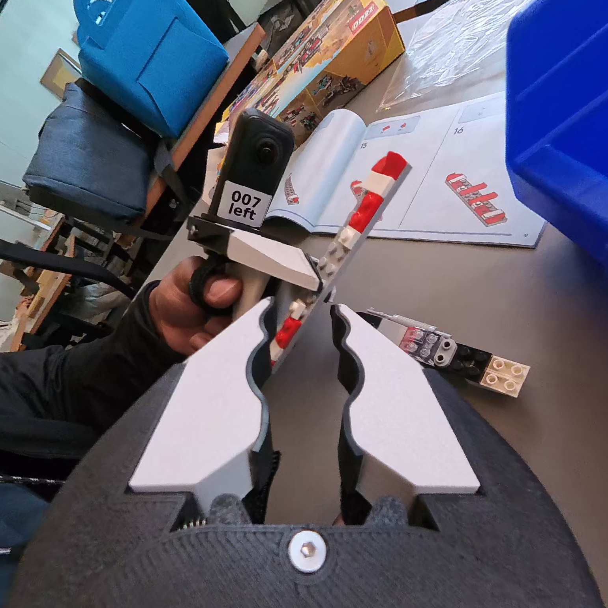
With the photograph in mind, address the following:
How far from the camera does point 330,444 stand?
0.674ft

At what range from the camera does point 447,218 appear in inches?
8.97

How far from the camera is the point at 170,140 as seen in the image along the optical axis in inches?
42.45

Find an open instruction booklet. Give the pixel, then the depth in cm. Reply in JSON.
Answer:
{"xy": [443, 184], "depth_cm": 24.5}

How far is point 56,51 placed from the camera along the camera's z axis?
486.7 cm

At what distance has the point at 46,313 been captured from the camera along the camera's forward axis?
2.247m

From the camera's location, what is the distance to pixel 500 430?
0.489ft

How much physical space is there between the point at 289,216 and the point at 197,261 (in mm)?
129

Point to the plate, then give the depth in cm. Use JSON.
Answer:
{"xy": [364, 208], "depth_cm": 13.6}

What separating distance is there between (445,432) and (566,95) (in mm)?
153

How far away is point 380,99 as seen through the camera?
35.6 cm

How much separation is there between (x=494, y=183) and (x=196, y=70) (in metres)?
1.027

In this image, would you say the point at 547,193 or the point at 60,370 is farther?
the point at 60,370

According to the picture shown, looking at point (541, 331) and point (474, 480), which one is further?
point (541, 331)

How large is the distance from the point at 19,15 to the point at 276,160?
6.795m

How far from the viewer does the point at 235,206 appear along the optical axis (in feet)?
0.893

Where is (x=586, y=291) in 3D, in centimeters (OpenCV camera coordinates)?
(13.8, -0.6, 15.5)

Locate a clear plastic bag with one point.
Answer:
(463, 36)

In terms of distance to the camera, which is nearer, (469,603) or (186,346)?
(469,603)

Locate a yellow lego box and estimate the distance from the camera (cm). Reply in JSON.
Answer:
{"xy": [319, 60], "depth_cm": 38.6}

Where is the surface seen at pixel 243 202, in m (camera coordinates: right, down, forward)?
(-0.050, -0.082, 0.272)
